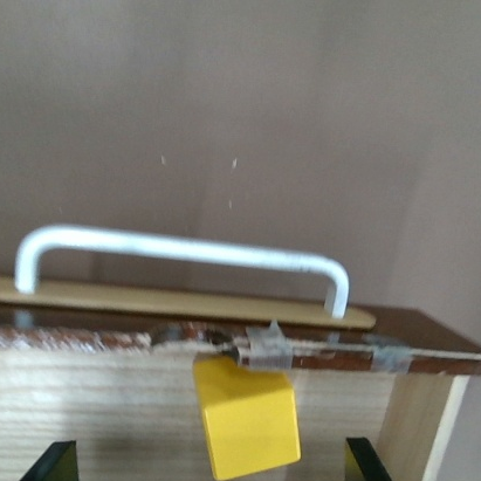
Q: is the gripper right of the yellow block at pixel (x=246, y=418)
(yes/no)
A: no
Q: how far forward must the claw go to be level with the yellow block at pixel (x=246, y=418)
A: 5.9 cm
